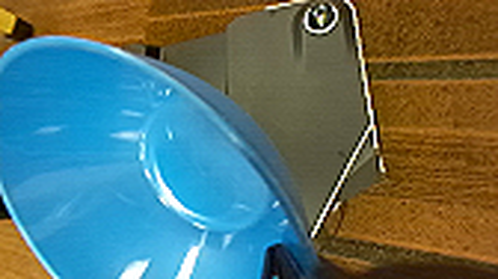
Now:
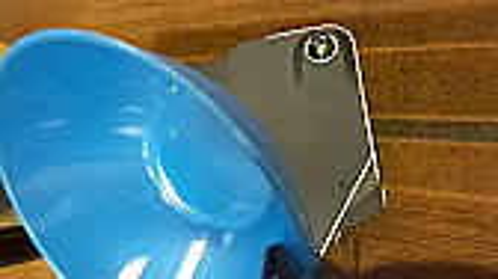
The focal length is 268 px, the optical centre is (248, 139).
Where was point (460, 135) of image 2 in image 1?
[453, 72]
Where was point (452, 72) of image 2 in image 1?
[446, 13]
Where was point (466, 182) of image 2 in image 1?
[457, 118]
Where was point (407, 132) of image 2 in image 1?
[401, 73]
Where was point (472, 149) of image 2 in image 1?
[464, 87]
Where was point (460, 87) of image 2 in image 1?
[454, 27]
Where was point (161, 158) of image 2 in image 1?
moved
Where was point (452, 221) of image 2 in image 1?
[443, 156]
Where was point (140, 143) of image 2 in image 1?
moved
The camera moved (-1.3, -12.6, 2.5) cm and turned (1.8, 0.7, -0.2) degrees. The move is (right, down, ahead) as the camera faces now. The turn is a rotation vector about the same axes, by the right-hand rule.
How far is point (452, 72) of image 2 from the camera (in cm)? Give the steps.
Same point in image 1: (446, 13)
Lens distortion: small
Without the rotation = (446, 13) rotated by (-1.8, -0.7, 0.2) degrees = (439, 25)
Shift in y = 25 - 72 = -47 px
Pixels from centre = 25 - 139 = -114 px
Depth = (focal length * move down - pixels from centre * move ahead) / shift = (268 * (-12.6) - (-114) * 2.5) / (-47) = (-3376.8 - (-285)) / (-47) = -3091.8 / (-47) = 65.8 cm
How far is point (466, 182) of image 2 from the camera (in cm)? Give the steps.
Same point in image 1: (457, 118)
Lens distortion: small
Without the rotation = (457, 118) rotated by (-1.8, -0.7, 0.2) degrees = (451, 127)
Shift in y = 127 - 182 = -55 px
Pixels from centre = 127 - 139 = -12 px
Depth = (focal length * move down - pixels from centre * move ahead) / shift = (268 * (-12.6) - (-12) * 2.5) / (-55) = (-3376.8 - (-30)) / (-55) = -3346.8 / (-55) = 60.9 cm
